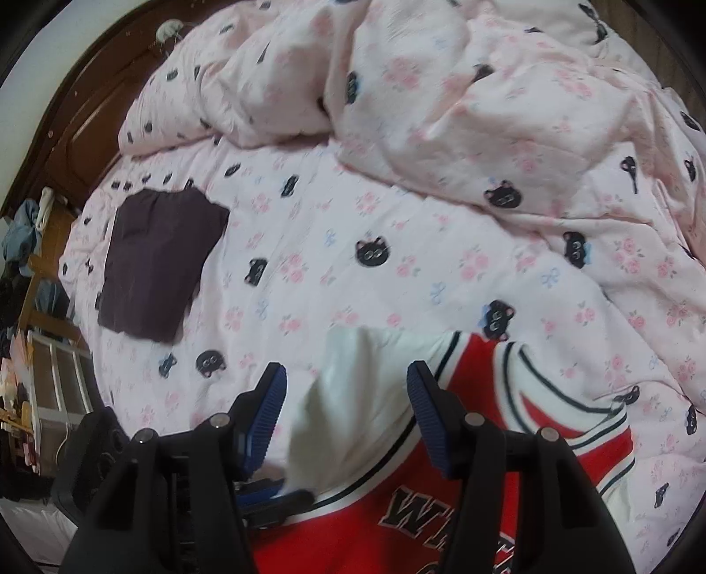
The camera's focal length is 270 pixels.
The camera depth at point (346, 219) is 27 cm.
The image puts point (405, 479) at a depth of 17 cm.
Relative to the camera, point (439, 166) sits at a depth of 19 cm.
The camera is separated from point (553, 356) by 17 cm.
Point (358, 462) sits 18 cm from the camera.
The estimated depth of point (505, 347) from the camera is 18 cm.
